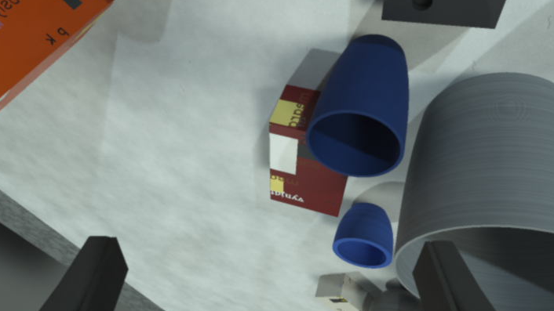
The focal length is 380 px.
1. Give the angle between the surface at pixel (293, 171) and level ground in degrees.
0
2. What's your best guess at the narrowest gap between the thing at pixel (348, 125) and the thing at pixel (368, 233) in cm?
12
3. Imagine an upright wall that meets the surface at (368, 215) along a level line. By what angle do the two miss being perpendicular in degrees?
76
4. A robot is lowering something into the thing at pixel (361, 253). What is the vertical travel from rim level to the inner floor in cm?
3
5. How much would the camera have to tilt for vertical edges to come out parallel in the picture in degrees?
37
